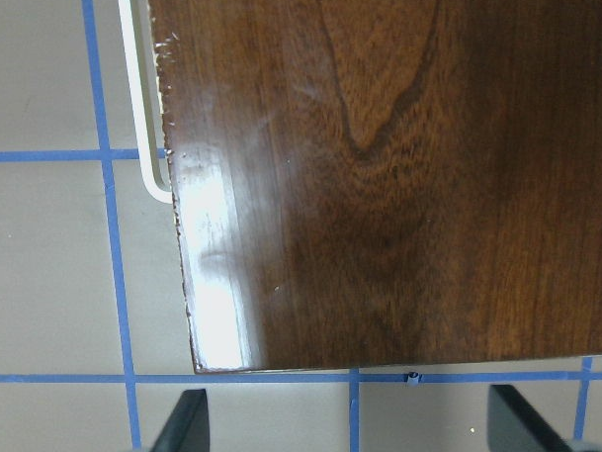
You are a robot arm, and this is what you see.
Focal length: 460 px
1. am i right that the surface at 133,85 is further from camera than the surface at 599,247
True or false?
true
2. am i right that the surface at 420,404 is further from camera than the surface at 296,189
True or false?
true
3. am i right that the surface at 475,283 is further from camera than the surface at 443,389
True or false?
false
